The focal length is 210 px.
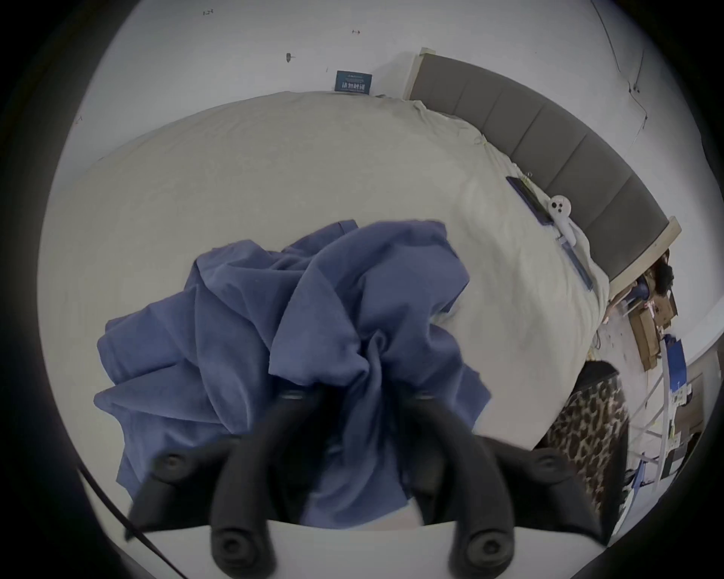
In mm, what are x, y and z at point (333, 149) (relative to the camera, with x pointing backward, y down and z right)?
(-310, -239, -49)

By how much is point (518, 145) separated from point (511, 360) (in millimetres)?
665

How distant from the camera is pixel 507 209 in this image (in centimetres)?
34.7

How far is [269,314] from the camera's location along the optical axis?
4.26 inches

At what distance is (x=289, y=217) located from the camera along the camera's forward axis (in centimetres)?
21.5

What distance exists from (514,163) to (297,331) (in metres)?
0.763

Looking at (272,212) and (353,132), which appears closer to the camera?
(272,212)

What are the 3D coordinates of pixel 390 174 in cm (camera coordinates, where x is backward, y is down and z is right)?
(-30.0, -18.0, 4.3)

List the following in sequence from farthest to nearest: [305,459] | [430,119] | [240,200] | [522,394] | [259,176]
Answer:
1. [430,119]
2. [259,176]
3. [240,200]
4. [522,394]
5. [305,459]

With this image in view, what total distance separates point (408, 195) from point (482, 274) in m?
0.148

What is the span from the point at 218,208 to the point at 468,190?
0.393m

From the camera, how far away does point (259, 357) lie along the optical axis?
0.105 metres

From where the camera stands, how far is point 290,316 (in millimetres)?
101

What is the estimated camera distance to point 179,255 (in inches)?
6.47

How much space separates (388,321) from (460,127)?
781 millimetres

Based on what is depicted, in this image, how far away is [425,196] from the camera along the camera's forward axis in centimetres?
28.9

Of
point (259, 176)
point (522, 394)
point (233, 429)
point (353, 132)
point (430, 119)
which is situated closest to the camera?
point (233, 429)

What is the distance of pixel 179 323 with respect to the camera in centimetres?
10.9

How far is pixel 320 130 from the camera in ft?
1.139

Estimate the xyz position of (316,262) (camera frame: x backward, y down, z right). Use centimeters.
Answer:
(-10.9, -1.4, -2.4)

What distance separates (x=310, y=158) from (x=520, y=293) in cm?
36.5

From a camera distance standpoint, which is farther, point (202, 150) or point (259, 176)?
point (202, 150)

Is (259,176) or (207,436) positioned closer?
(207,436)
